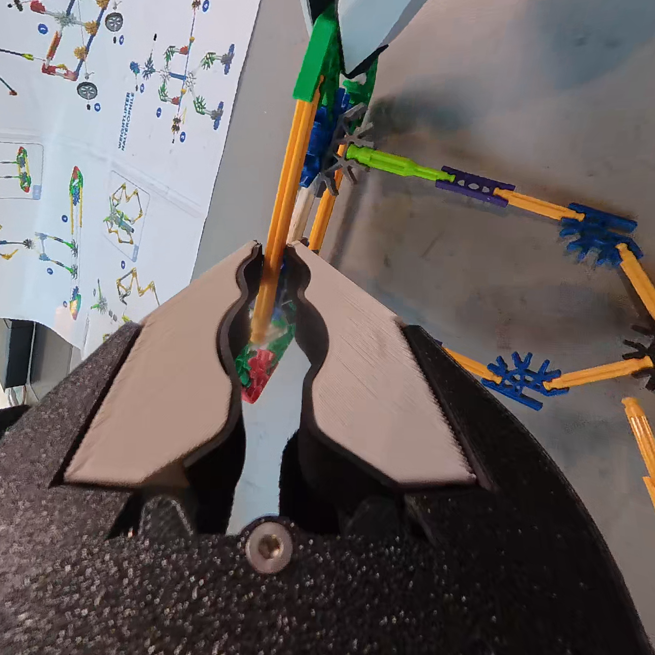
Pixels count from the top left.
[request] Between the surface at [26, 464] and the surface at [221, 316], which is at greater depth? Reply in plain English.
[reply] The farther one is the surface at [221, 316].
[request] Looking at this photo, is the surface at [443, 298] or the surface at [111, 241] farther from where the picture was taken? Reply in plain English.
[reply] The surface at [111, 241] is the farther one.
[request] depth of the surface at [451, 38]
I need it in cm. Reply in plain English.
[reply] I'd estimate 14.8 cm.
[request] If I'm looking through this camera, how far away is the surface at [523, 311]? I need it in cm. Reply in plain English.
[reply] Depth: 14.8 cm.
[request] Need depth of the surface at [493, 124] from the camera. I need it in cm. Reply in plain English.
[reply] Maybe 14.4 cm.
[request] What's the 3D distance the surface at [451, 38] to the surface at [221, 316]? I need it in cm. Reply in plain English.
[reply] I get 13.7 cm.
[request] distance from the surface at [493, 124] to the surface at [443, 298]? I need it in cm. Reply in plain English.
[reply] Close to 6.4 cm.
